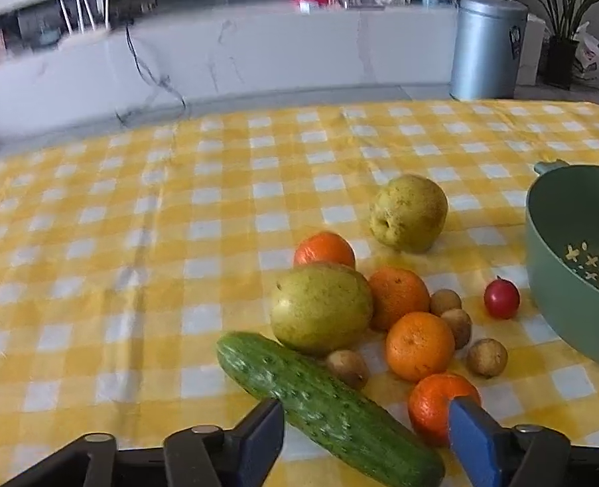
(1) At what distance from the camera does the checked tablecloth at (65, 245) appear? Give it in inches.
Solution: Approximately 17.6 in.
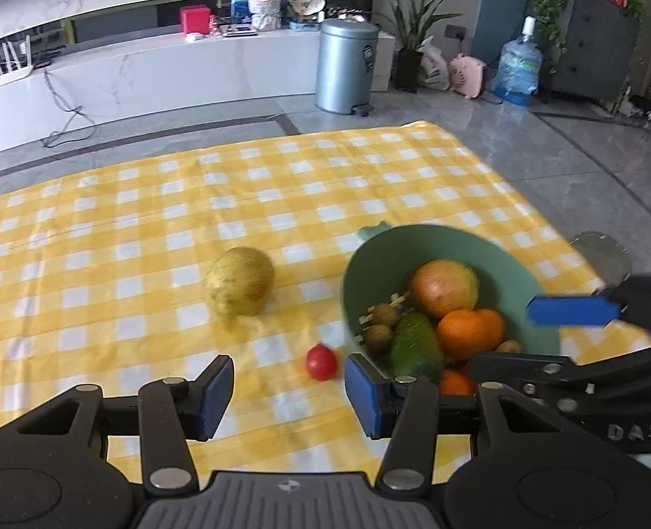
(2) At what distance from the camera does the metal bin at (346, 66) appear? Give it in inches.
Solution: Approximately 58.4 in.
